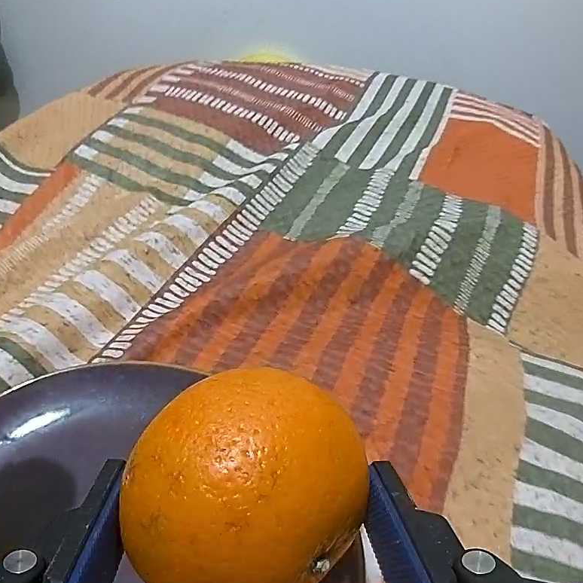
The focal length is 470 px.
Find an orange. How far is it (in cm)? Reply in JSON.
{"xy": [243, 489], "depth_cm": 8.4}
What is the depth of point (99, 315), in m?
0.253
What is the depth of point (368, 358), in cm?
24.1
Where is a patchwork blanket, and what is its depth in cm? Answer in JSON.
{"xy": [398, 240], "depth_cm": 29.5}
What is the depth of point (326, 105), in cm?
43.8
